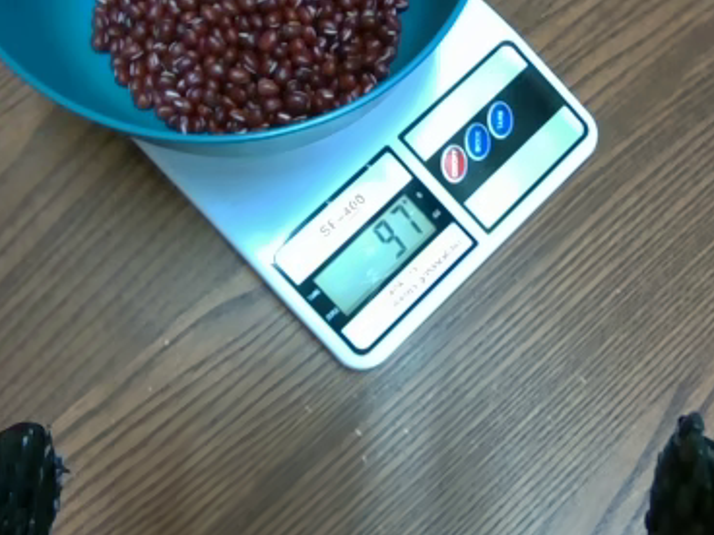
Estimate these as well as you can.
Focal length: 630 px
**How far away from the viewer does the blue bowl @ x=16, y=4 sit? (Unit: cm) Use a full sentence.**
The camera depth at the blue bowl @ x=16, y=4 is 20 cm.

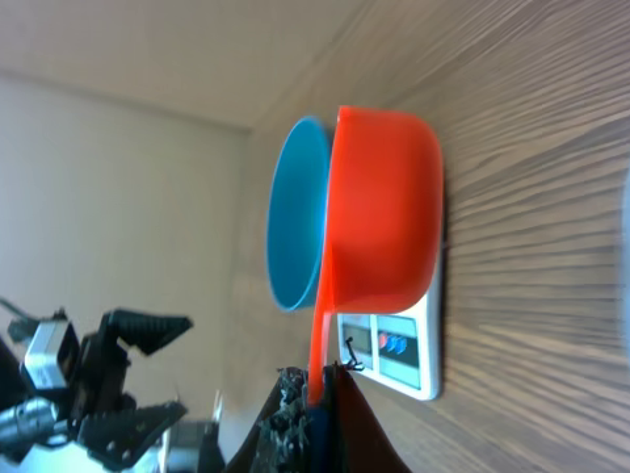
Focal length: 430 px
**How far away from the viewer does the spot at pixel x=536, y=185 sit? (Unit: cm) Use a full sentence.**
The camera depth at the spot at pixel x=536, y=185 is 26 cm.

